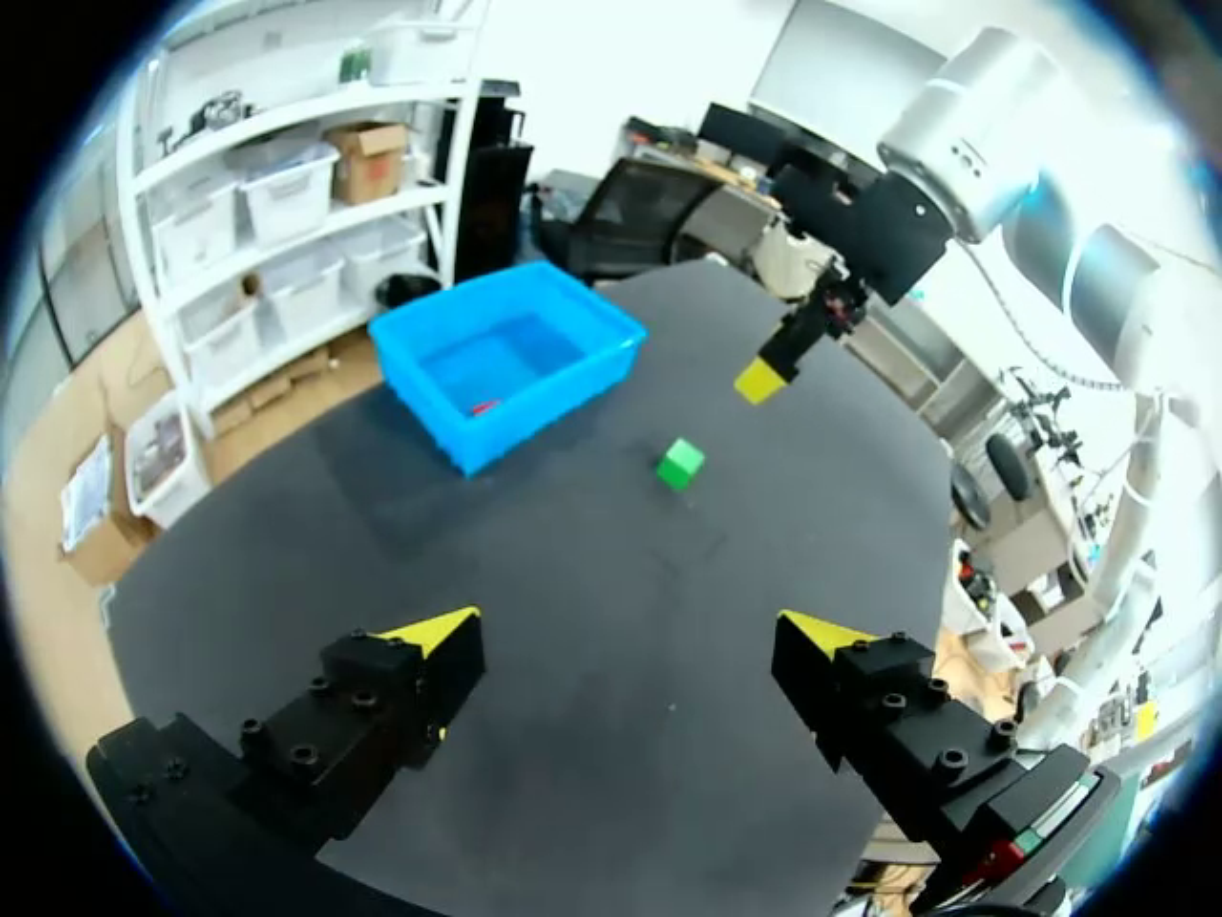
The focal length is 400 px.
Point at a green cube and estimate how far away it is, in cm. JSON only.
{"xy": [680, 463], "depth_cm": 36.8}
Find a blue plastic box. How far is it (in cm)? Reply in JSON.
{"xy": [489, 358], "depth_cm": 40.8}
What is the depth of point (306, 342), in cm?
101.6
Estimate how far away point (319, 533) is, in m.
0.246
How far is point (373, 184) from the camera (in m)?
0.841
